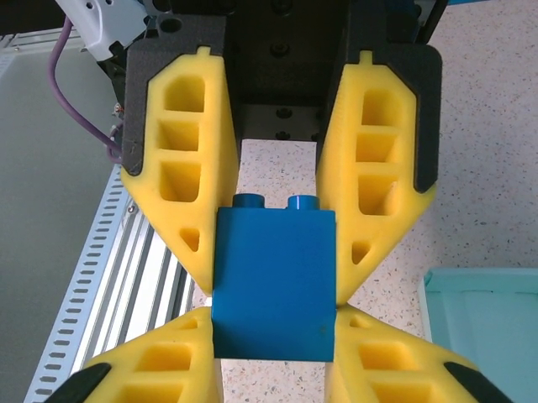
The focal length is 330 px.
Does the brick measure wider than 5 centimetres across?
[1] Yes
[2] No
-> [2]
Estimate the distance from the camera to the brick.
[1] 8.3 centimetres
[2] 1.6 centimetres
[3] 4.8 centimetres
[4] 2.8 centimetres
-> [1]
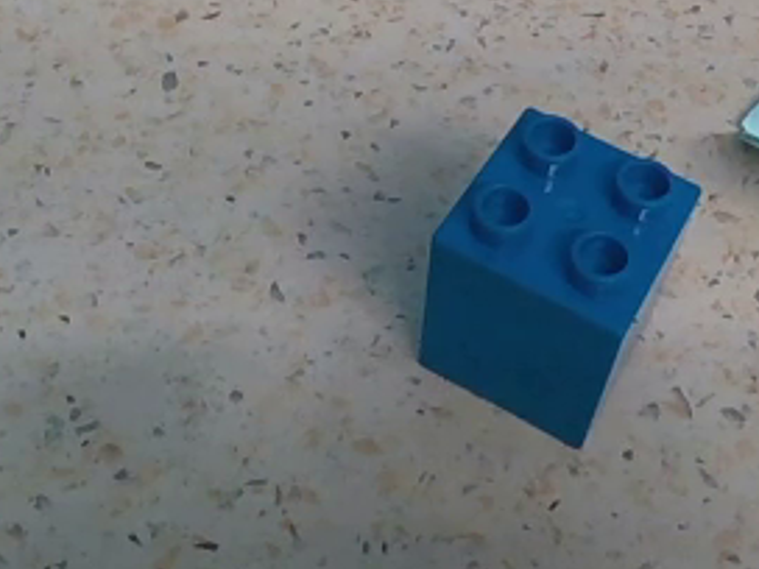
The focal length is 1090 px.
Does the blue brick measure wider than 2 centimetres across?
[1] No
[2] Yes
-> [2]
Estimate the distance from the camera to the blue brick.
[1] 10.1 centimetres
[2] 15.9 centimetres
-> [2]
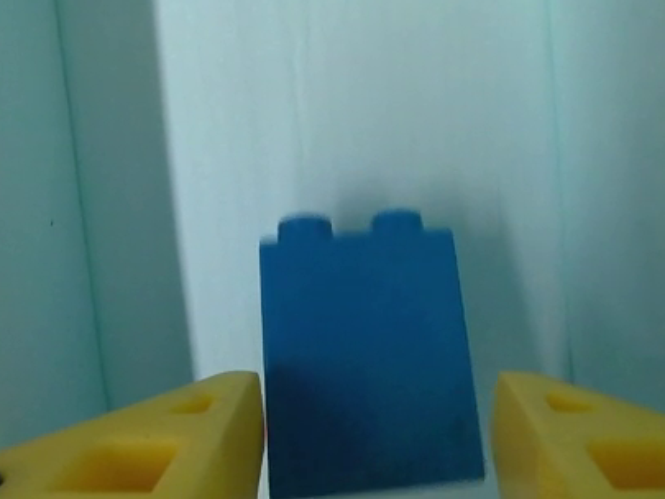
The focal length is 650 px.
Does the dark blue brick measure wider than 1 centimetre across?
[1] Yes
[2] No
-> [1]
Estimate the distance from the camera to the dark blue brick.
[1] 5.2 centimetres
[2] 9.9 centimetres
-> [2]
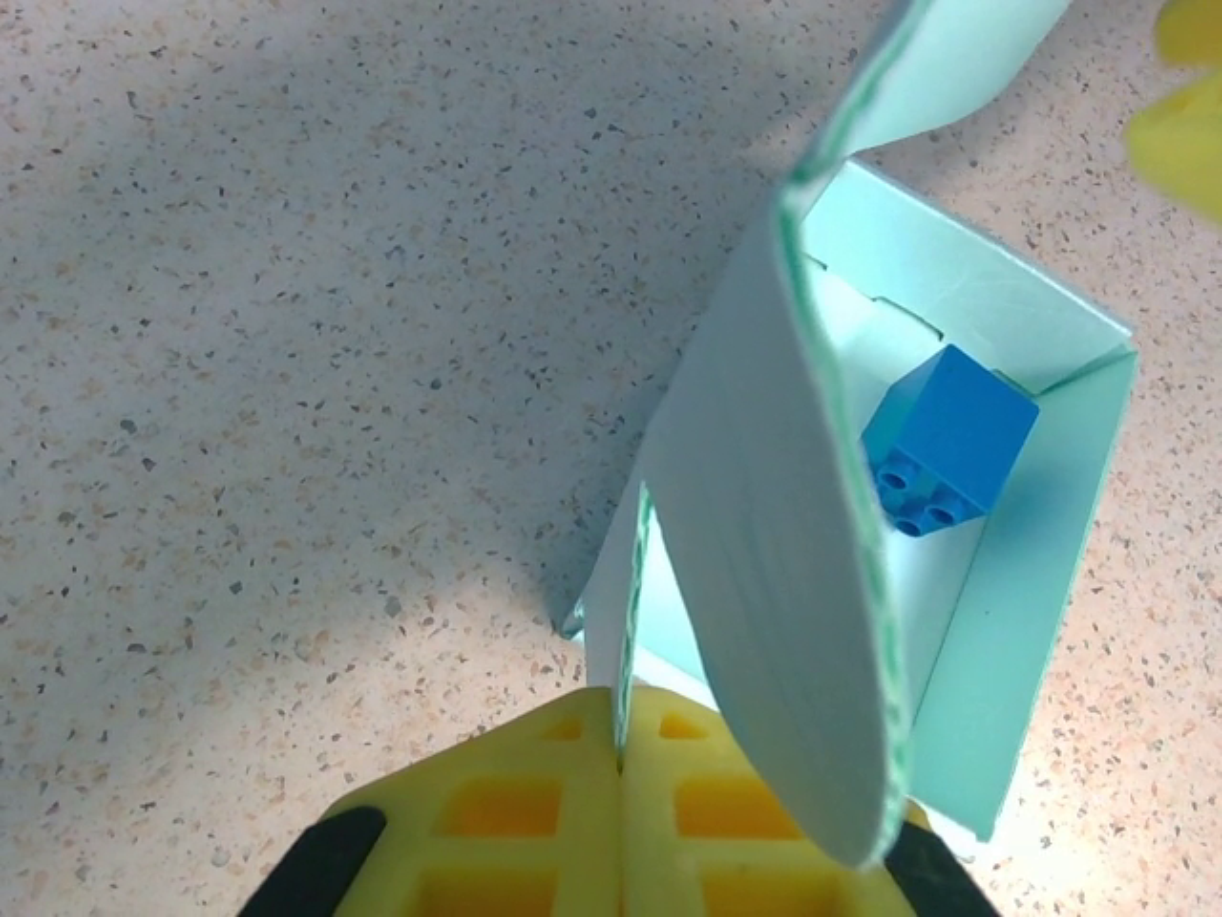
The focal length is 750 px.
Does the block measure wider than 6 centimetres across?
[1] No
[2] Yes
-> [1]
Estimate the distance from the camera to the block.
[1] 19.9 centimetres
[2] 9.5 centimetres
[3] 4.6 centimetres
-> [1]
